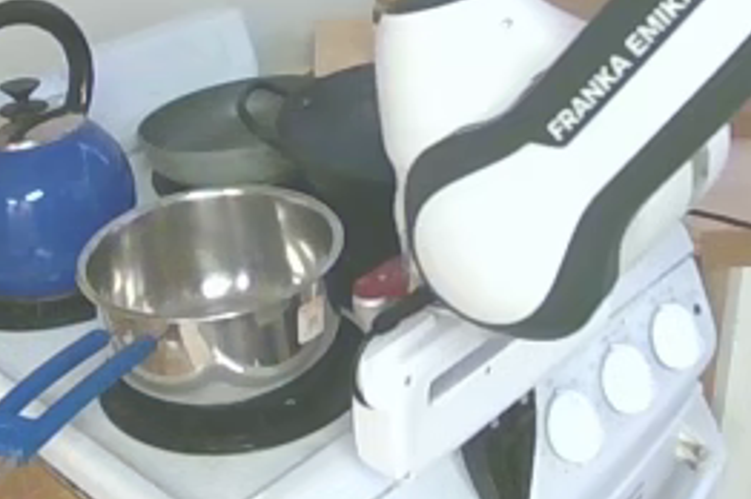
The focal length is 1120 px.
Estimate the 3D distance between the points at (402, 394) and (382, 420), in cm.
1.9
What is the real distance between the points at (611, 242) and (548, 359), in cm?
25.1
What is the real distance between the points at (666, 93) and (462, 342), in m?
0.250
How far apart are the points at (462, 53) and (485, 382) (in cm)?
20.1
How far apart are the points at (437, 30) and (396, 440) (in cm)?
21.8
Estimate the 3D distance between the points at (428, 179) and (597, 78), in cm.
9.2
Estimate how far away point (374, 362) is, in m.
0.594
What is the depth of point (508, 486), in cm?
67.9
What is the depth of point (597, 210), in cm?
43.6
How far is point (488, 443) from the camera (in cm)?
65.9
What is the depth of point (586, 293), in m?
0.457
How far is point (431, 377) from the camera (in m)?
0.608
